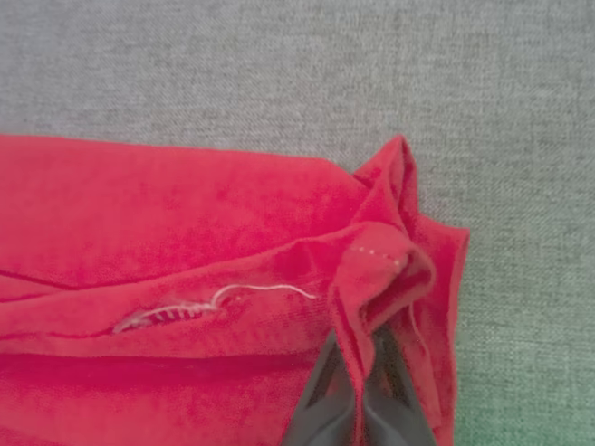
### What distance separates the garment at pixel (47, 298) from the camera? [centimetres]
It's 11.9 cm away.

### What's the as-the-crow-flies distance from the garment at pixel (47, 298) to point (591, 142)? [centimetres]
Close to 14.7 cm.

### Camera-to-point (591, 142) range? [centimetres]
Estimated at 11.0 cm.

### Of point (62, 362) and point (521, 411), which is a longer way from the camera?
Point (62, 362) is further away.

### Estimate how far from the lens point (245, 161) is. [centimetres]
Around 11.9 cm.

